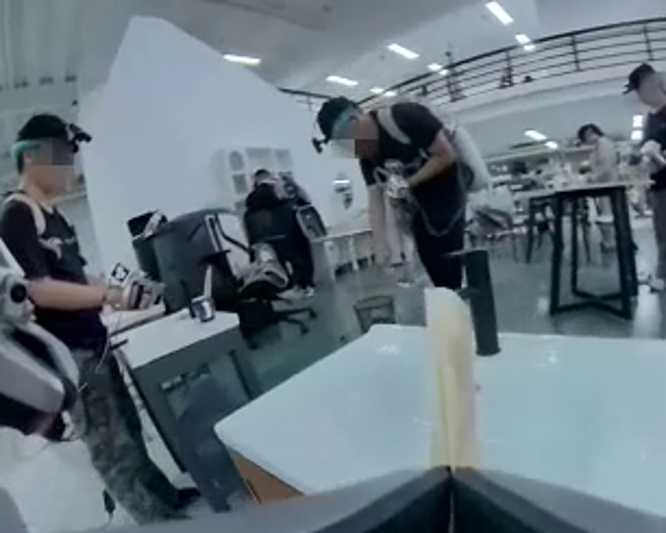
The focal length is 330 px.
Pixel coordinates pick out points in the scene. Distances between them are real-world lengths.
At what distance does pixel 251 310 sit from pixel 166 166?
194.3 centimetres

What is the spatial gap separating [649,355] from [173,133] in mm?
4268

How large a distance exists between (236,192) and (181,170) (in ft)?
2.250

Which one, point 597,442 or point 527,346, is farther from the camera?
point 527,346

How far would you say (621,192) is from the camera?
47.71 inches

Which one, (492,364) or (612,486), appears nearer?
(612,486)

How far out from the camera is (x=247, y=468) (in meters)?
0.463

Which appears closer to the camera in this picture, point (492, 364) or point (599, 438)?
point (599, 438)

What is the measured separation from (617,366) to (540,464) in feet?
0.681

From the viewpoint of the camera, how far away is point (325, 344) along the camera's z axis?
222.2cm

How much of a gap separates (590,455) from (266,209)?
2763mm

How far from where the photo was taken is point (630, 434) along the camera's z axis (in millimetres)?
211

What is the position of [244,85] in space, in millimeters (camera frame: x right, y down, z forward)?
(-1288, -2395, 4428)

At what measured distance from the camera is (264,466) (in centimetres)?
39.2

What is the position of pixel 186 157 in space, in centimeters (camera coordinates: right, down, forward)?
(-164.0, -117.5, 370.8)

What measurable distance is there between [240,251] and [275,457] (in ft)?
8.799

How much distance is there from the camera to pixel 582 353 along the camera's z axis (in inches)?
14.79

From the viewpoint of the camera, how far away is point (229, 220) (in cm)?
294.1

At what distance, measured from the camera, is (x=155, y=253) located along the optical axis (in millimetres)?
2816

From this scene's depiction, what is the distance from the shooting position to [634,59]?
334.0 cm

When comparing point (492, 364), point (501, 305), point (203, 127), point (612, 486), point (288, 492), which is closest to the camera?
point (612, 486)

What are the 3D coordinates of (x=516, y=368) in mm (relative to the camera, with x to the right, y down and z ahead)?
(262, 151, 413)

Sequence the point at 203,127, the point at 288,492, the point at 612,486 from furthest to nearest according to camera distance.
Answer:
the point at 203,127 → the point at 288,492 → the point at 612,486
